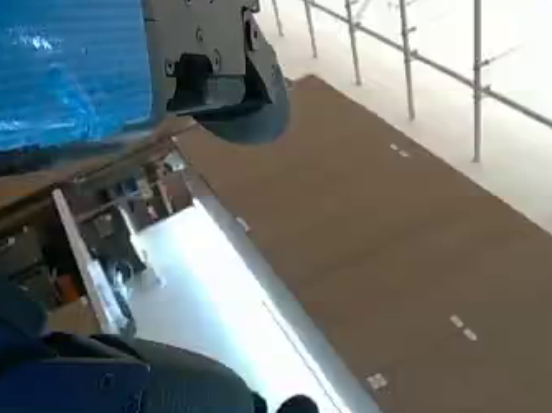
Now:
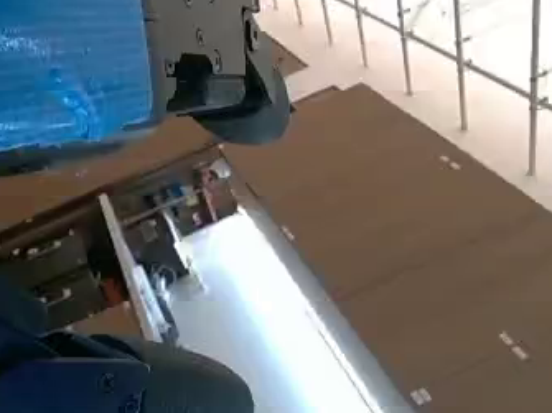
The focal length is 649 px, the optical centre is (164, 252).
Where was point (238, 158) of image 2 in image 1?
[192, 151]
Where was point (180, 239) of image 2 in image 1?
[136, 233]
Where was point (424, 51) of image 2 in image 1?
[371, 42]
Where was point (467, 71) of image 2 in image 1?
[413, 61]
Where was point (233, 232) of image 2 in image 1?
[189, 225]
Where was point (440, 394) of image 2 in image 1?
[395, 378]
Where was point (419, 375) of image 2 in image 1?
[375, 361]
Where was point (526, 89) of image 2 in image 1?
[470, 78]
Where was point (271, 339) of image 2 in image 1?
[229, 330]
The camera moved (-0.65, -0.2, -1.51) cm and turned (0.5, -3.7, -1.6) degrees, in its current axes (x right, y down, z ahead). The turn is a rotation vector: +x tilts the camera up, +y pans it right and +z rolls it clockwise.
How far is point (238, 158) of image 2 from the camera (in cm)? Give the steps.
Match in image 1: (192, 151)
Lens distortion: small
Corrected for the turn = (192, 151) rotated by (-0.5, 3.7, 1.6) degrees = (237, 158)
Parallax in x = 237 - 238 = -1 px, too small to triangulate
Depth ~ 340.7 cm
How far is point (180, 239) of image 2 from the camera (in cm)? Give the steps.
Match in image 1: (136, 233)
Lens distortion: small
Corrected for the turn = (136, 233) rotated by (-0.5, 3.7, 1.6) degrees = (178, 238)
Parallax in x = 178 - 180 = -2 px, too small to triangulate
Depth ~ 364.6 cm
